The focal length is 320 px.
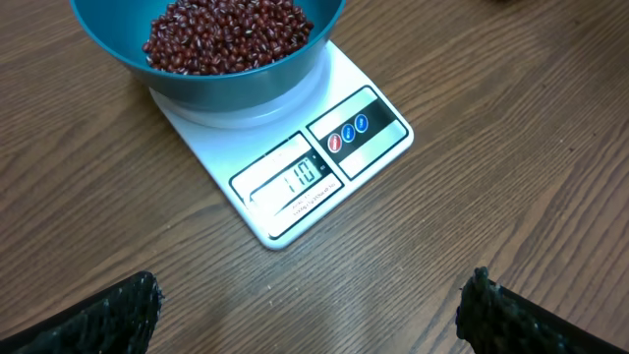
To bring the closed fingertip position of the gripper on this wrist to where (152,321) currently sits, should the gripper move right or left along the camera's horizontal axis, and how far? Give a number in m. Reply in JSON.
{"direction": "left", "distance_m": 0.047}

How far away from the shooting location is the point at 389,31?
0.32 m

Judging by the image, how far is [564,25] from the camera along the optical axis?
1.114 ft

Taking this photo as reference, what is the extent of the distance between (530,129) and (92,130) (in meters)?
0.38

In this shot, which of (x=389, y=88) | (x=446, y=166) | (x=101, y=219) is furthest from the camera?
(x=389, y=88)

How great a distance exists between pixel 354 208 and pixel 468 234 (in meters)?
0.09

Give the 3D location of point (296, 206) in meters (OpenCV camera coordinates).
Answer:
(-0.014, 0.020, 0.232)

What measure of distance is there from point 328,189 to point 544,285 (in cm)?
18.0

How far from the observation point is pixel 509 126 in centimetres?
28.9

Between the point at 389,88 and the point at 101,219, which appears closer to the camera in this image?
the point at 101,219

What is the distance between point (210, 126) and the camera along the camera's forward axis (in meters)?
0.24

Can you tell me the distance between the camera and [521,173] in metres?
0.27

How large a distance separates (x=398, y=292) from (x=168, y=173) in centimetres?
19.8

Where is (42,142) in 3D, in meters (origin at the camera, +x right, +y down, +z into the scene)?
(-0.220, -0.029, 0.254)

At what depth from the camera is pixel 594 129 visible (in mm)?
295

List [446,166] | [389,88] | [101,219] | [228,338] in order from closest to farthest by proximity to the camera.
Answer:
[228,338] → [101,219] → [446,166] → [389,88]

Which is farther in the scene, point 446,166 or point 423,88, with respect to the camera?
point 423,88

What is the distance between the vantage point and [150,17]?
243 millimetres

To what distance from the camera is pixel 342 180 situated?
0.24 meters

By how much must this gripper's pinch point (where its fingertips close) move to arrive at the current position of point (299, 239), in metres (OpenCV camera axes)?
(-0.012, 0.012, 0.144)

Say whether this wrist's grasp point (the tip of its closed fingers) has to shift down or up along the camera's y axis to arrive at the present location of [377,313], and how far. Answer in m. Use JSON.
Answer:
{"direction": "down", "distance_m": 0.062}

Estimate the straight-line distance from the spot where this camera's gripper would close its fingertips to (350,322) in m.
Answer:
0.14

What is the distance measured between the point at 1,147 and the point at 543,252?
17.19 inches

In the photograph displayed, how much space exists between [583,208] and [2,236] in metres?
0.45

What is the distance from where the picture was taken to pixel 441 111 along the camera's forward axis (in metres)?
0.29

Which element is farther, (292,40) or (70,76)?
(70,76)

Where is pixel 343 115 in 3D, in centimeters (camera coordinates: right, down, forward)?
(2.2, -5.0, 25.7)
